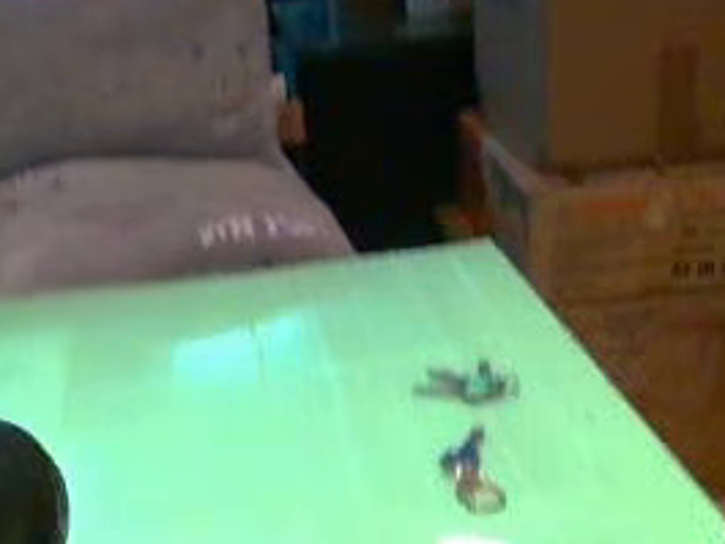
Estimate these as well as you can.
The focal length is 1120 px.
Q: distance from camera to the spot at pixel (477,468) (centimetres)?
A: 58.4cm
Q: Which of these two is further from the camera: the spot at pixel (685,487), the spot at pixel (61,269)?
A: the spot at pixel (61,269)
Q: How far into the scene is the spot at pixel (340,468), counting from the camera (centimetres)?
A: 59.5cm
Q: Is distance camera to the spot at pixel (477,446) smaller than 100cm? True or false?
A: true
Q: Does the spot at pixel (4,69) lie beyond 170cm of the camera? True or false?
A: false
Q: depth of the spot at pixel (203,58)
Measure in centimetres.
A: 119.5cm
